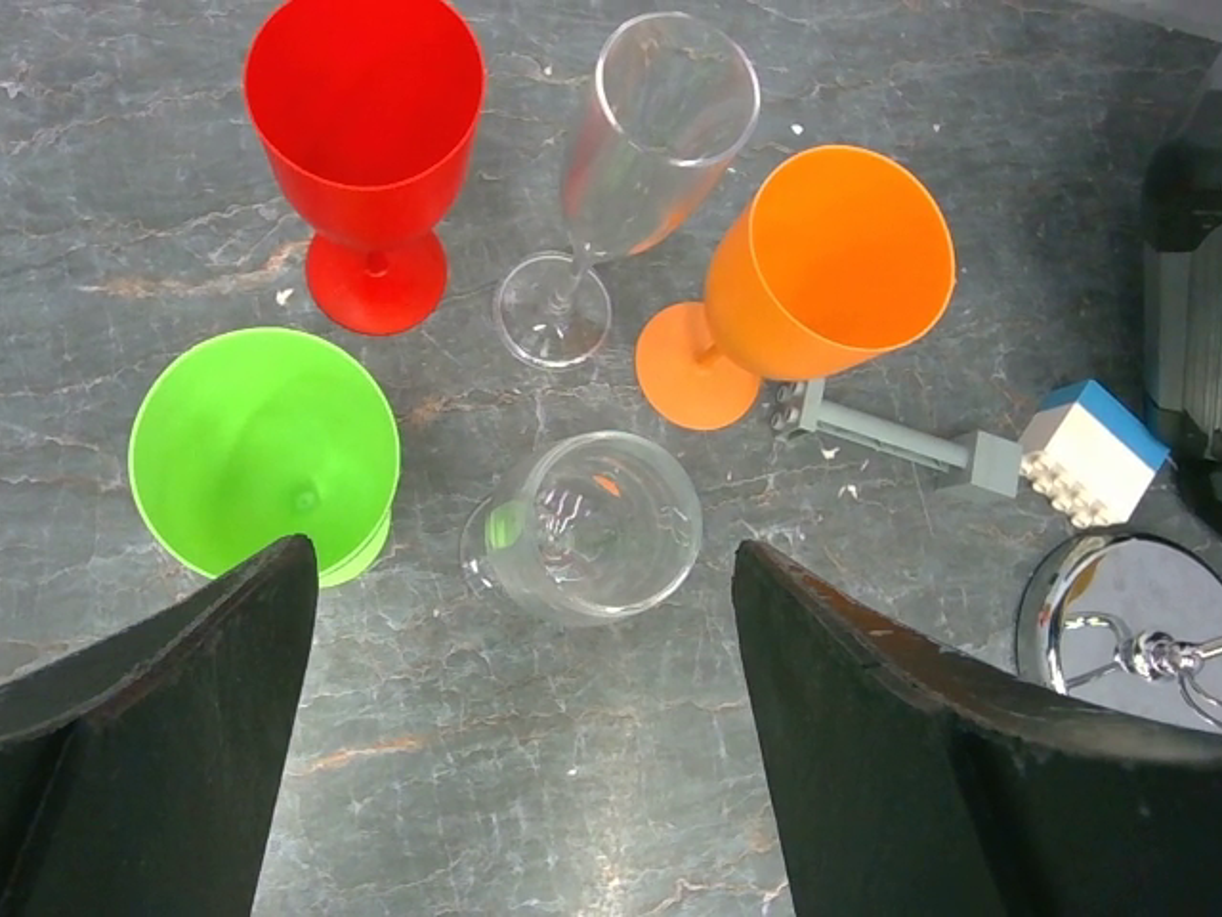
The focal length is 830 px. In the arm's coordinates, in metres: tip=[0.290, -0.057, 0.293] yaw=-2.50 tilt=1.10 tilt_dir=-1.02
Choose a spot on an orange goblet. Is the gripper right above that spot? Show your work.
Orange goblet: pixel (833, 258)
Going straight down, the gripper lands at: (441, 612)
Gap right in the image ≈ 0.163 m
Gap up in the image ≈ 0.148 m
Image right, in the arm's axes = (cos(yaw), sin(yaw)) = (cos(-2.50), sin(-2.50)) = (-0.801, -0.598)
Image up, in the arm's axes = (-sin(yaw), cos(yaw)) = (0.598, -0.801)
Move = gap right * image right + gap up * image up = 0.163 * (-0.801, -0.598) + 0.148 * (0.598, -0.801) = (-0.042, -0.216) m
Goal = tip + move = (0.290, -0.057) + (-0.042, -0.216) = (0.248, -0.273) m
Distance to move = sqrt((-0.042)^2 + (-0.216)^2) = 0.220 m
Lined up (within 0.02 m)? 0.220 >= 0.02, so no
